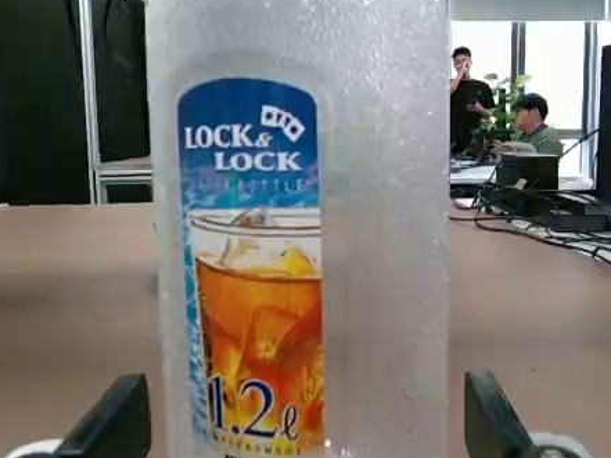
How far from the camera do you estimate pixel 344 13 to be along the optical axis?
123 millimetres

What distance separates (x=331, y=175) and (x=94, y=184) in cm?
199.6

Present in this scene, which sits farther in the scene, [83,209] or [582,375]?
[83,209]

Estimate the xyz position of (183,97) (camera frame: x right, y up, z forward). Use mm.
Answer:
(-30, 33, 133)

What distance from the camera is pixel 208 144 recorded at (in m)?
0.130

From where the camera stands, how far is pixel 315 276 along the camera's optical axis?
12.8 cm

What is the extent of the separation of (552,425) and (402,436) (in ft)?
0.641

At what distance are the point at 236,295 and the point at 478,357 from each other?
0.304 m

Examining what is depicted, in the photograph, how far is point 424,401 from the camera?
151 mm

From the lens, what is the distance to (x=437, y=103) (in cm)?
14.2

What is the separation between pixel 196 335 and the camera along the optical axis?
14.2 cm

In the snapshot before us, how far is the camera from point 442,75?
144 mm

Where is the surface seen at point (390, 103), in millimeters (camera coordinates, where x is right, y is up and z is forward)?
(21, 31, 130)

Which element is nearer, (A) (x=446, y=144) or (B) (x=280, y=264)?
(B) (x=280, y=264)

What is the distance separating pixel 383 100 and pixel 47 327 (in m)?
0.448

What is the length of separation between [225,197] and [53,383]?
30.8 centimetres

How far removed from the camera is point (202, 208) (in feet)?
0.438

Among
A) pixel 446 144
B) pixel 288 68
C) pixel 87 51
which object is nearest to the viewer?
pixel 288 68

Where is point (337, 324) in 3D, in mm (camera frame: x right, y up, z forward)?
(8, -23, 132)

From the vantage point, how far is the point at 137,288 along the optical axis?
0.603m

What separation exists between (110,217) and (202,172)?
1.107 metres

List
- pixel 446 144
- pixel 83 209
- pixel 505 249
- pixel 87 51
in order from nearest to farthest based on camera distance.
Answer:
pixel 446 144 → pixel 505 249 → pixel 83 209 → pixel 87 51

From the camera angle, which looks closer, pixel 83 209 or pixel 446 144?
pixel 446 144
